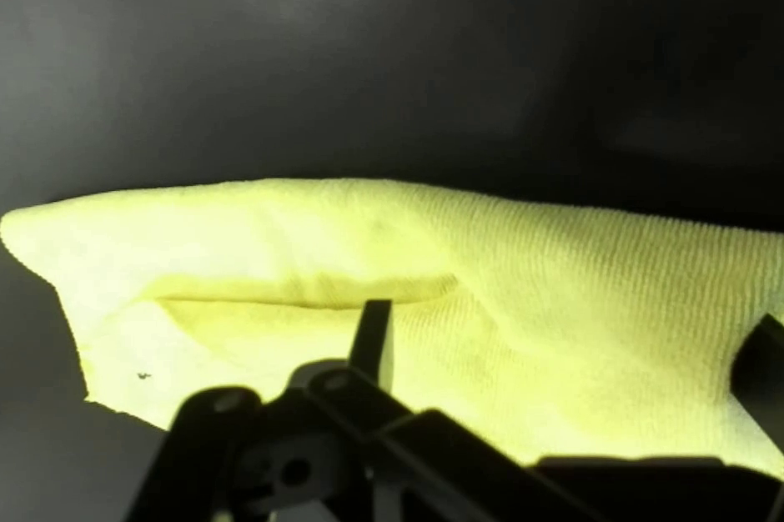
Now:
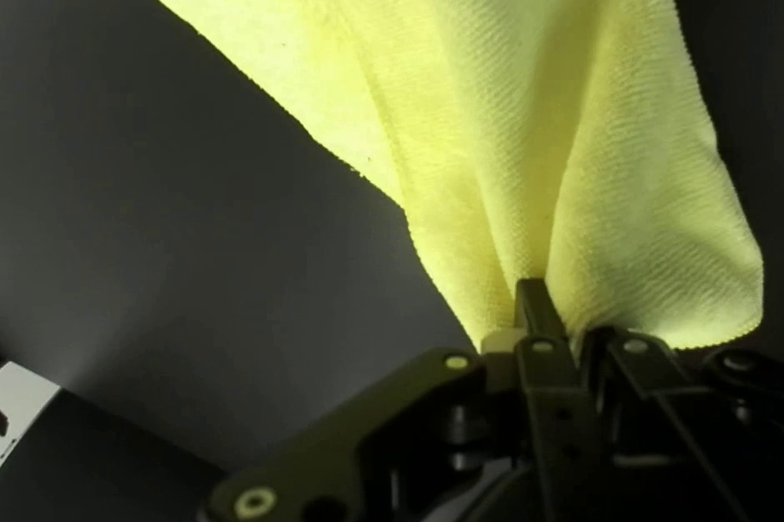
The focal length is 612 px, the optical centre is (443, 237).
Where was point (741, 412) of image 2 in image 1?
on the gripper
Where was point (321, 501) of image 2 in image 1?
on the gripper
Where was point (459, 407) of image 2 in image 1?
on the gripper
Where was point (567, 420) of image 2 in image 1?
on the gripper
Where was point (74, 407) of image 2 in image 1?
out of view
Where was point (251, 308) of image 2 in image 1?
out of view
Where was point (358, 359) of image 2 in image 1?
out of view
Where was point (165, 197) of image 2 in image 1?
out of view
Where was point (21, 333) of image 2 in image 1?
out of view
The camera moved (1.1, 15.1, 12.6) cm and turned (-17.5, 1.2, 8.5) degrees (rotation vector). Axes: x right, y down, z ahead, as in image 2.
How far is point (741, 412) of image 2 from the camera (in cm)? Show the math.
Match in image 1: it moves with the camera, so can't triangulate
Depth ≈ 11.4 cm
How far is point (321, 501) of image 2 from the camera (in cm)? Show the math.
Match in image 1: it moves with the camera, so can't triangulate
Depth ≈ 8.6 cm
